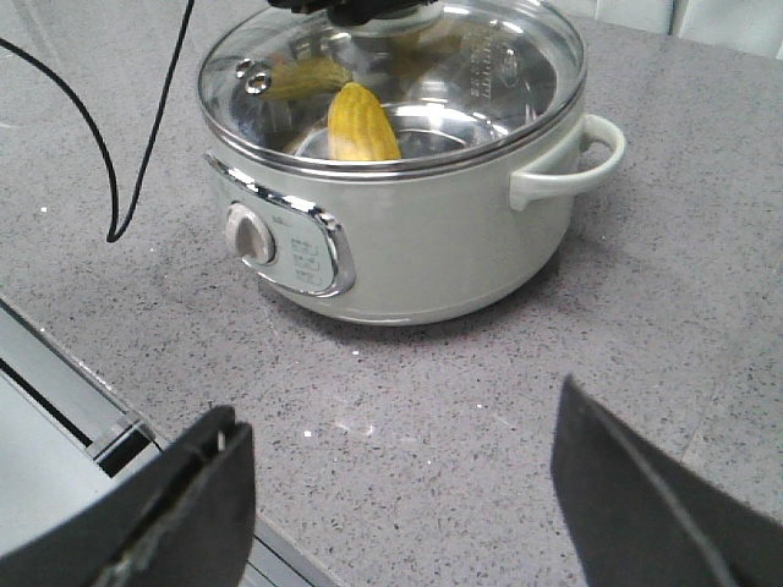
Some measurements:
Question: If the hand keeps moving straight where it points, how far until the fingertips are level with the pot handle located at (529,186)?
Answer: around 21.3 cm

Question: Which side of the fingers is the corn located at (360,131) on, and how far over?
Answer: left by 2.4 cm

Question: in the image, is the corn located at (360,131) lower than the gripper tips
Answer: no

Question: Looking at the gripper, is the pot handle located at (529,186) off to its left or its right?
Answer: right

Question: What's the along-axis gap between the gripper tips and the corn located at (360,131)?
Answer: around 31.7 cm

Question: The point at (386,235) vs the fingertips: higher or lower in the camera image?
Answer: higher

